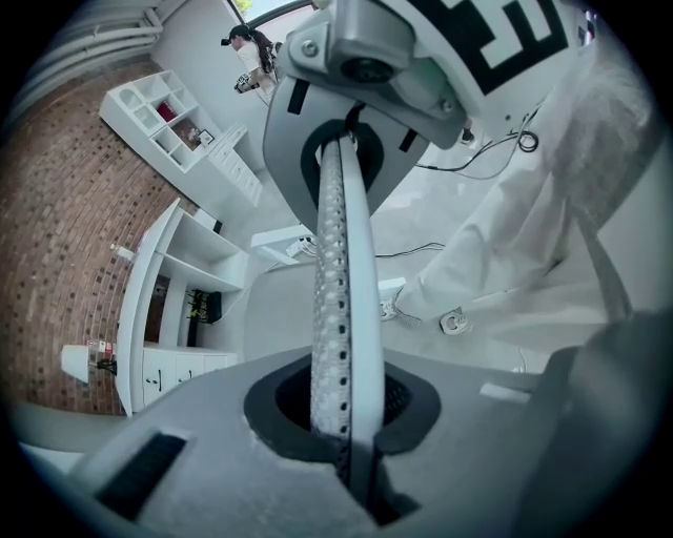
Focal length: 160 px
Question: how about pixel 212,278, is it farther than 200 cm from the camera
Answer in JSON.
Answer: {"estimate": false}

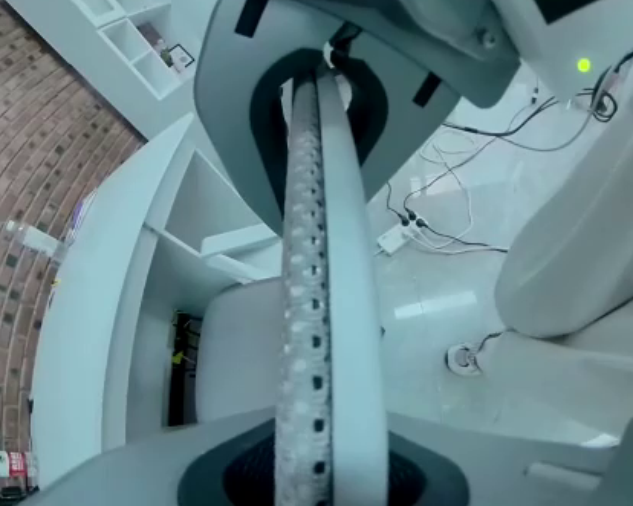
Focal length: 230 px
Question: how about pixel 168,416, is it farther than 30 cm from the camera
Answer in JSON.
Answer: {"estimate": true}

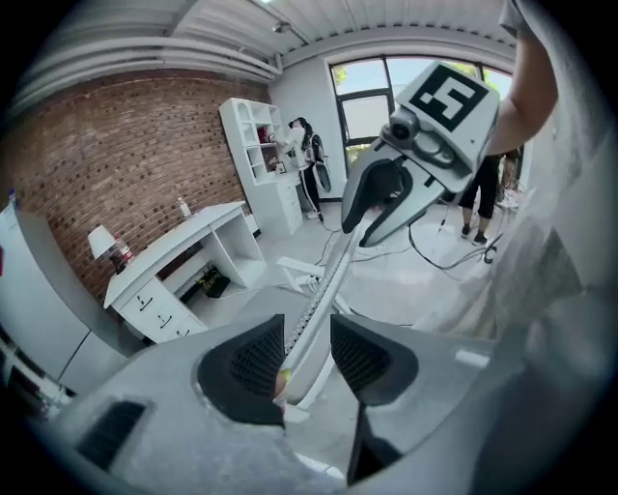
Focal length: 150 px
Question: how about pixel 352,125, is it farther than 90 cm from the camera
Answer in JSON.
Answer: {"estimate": true}

